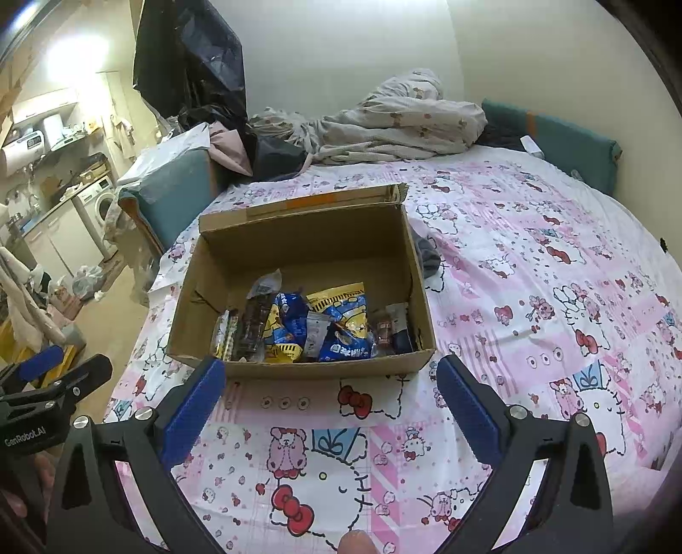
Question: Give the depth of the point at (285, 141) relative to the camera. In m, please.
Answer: About 1.023 metres.

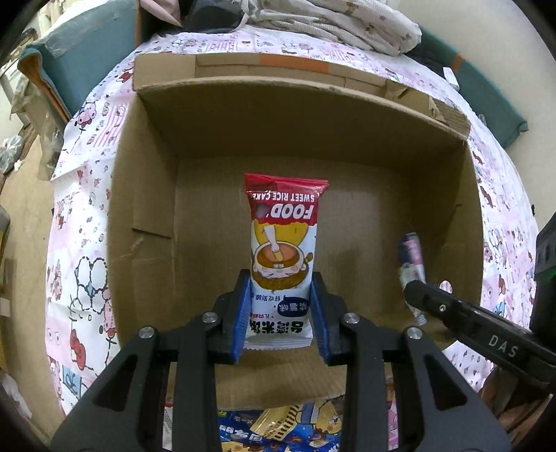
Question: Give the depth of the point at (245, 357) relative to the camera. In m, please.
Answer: About 0.136 metres.

